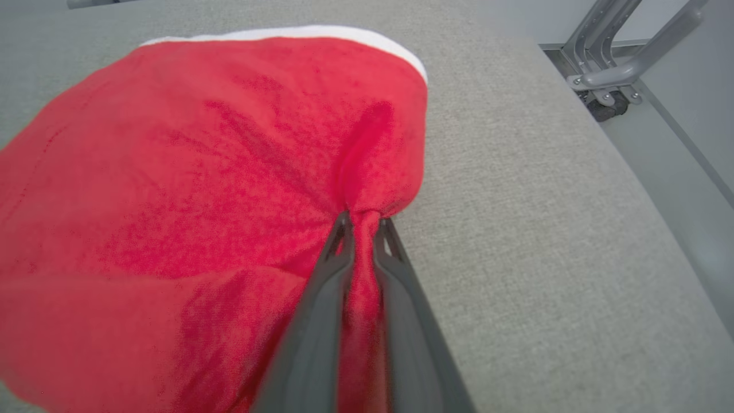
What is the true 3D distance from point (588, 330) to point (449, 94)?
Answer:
135 mm
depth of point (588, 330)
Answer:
115 mm
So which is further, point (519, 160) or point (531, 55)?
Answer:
point (531, 55)
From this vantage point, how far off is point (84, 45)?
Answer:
160 mm
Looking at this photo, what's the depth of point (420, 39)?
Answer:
184 mm
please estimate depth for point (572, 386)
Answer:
106 mm
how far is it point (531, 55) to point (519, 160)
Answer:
96 mm
